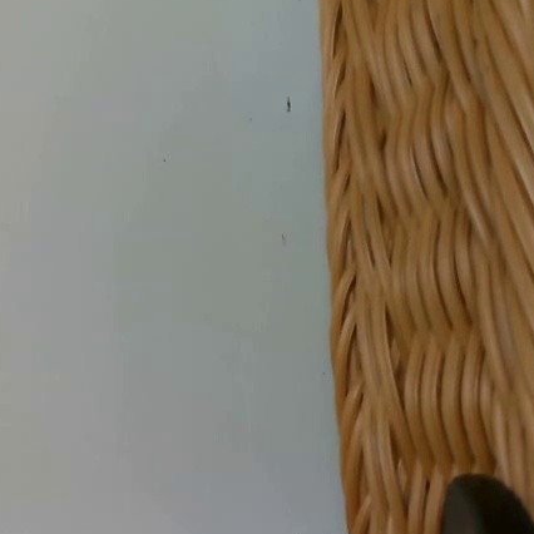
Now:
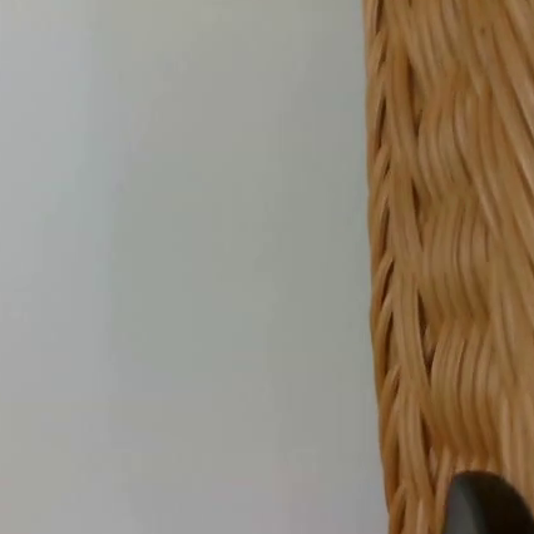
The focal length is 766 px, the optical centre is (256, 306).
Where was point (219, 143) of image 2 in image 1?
out of view
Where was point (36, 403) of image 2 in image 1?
out of view
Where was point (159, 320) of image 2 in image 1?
out of view
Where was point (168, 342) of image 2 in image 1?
out of view
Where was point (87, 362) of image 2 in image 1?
out of view
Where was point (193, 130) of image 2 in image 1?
out of view
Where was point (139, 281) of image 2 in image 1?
out of view
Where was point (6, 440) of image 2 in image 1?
out of view
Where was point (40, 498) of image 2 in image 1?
out of view
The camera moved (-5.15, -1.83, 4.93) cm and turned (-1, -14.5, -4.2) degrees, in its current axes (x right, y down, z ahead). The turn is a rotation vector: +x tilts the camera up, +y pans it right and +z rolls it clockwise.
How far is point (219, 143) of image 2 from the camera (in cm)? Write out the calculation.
In image 1: out of view, so can't triangulate
Estimated depth: about 20.4 cm
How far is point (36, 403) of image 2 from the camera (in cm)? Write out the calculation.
In image 1: out of view, so can't triangulate
Estimated depth: about 17.9 cm
